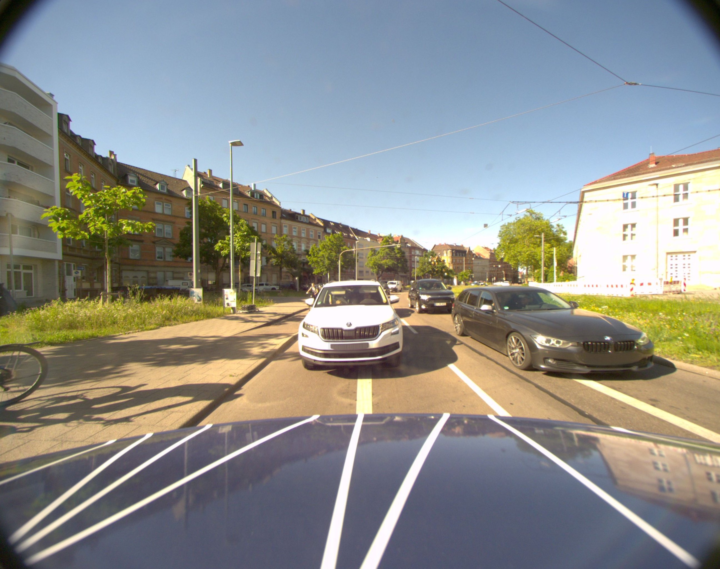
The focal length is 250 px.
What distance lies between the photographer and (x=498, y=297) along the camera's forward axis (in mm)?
5570

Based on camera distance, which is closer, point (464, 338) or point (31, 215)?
point (464, 338)

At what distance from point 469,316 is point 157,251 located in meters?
47.8

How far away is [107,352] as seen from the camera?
5876 mm

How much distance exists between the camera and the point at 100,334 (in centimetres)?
747

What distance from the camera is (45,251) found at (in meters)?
22.1

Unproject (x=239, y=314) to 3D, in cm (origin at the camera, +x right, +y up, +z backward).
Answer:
(-631, -143, -1311)

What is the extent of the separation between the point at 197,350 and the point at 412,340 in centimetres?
563

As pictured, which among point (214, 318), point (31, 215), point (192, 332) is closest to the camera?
point (192, 332)

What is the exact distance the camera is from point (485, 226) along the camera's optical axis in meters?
19.7

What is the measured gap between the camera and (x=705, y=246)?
2509 centimetres

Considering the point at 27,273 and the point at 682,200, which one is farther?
the point at 682,200

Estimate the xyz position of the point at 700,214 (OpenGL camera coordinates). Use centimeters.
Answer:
(3382, 726, -2520)

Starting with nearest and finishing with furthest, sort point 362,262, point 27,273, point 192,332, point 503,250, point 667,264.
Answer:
point 192,332
point 27,273
point 667,264
point 503,250
point 362,262

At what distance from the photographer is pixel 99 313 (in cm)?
858

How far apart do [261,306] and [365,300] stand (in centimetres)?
1320

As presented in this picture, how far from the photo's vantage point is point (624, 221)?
28553 millimetres

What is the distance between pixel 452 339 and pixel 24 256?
33.0 meters

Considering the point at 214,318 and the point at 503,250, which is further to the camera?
the point at 503,250

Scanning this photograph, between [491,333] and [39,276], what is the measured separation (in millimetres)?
36532

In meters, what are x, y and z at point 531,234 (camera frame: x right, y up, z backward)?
(37.12, 11.38, -55.08)

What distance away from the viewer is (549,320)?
4.69 meters

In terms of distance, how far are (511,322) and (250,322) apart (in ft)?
31.7
